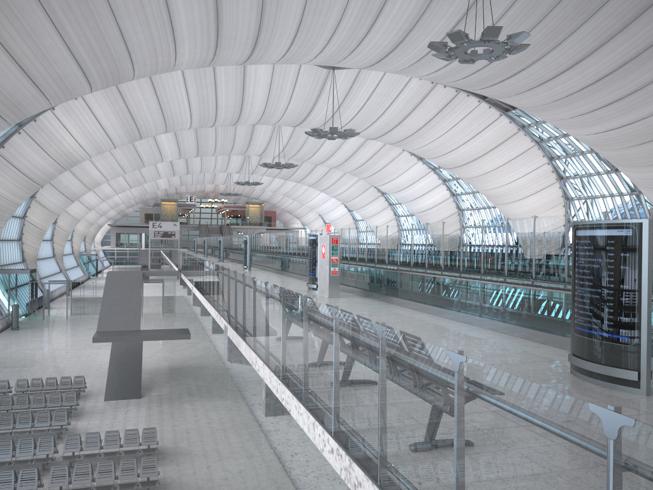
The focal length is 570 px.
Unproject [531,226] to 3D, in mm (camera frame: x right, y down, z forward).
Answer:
(4333, -384, 11952)

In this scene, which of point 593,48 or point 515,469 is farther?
point 593,48

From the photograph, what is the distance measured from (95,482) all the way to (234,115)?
1383 inches

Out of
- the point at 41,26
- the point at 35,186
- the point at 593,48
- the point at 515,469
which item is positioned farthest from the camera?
the point at 35,186

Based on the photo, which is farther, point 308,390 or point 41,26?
point 41,26

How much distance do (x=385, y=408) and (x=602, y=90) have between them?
112 ft

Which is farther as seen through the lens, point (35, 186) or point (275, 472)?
point (35, 186)

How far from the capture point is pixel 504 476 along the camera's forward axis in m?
2.38

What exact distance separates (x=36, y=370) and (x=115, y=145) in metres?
21.3

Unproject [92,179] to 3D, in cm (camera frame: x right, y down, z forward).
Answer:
(-2446, -682, 5902)

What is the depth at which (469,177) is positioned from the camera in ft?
178

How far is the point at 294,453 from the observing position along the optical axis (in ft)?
58.7

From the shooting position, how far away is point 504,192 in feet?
175

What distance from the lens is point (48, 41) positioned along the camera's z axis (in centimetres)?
2263

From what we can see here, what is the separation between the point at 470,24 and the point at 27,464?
2618 cm

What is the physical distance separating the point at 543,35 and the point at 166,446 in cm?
2589

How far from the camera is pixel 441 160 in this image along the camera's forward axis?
5333 cm

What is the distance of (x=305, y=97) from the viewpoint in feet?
145

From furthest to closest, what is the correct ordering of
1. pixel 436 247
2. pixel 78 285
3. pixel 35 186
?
1. pixel 78 285
2. pixel 35 186
3. pixel 436 247

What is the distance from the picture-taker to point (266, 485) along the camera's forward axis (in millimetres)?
15274

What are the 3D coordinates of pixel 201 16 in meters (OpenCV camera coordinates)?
(-5.44, -9.98, 24.70)

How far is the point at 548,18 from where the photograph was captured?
2782 cm

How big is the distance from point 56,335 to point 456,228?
3308 centimetres
